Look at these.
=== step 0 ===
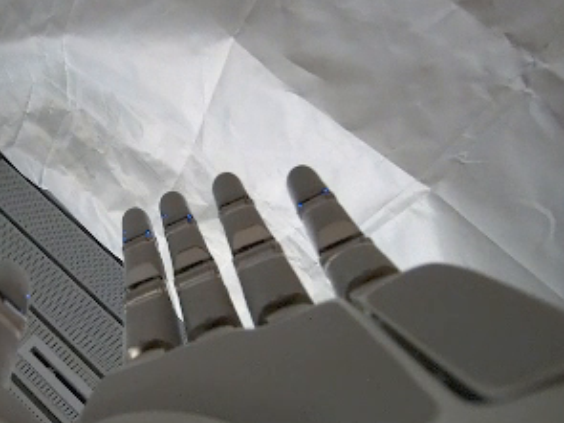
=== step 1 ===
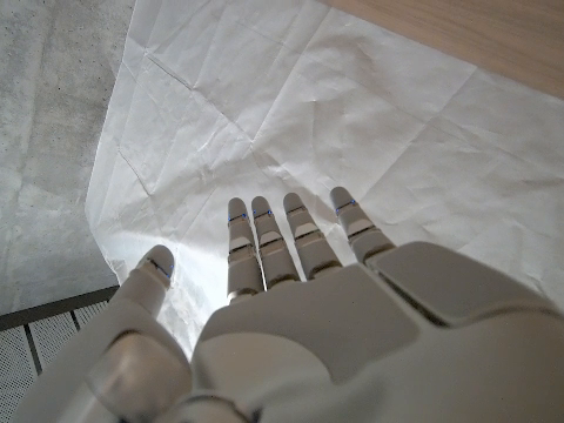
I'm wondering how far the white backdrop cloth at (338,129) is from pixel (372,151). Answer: 6.3 cm
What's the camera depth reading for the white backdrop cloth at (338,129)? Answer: 44.2 cm
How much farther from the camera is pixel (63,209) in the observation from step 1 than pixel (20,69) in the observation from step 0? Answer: 30.7 cm
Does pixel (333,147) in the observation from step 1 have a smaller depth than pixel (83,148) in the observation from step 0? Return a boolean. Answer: true
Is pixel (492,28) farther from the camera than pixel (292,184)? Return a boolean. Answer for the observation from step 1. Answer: false
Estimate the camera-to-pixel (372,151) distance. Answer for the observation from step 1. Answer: 41.7 cm
